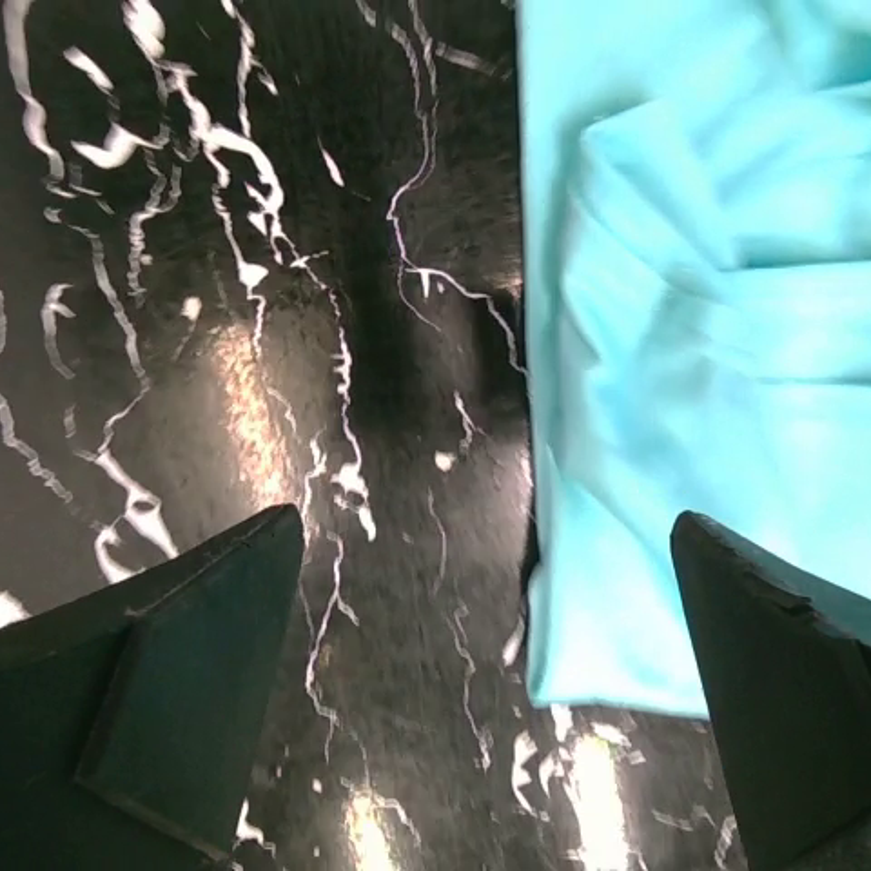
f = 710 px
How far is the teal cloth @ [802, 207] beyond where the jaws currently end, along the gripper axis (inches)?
4 inches
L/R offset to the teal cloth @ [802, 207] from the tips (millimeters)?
94 millimeters right
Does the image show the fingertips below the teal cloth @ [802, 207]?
yes
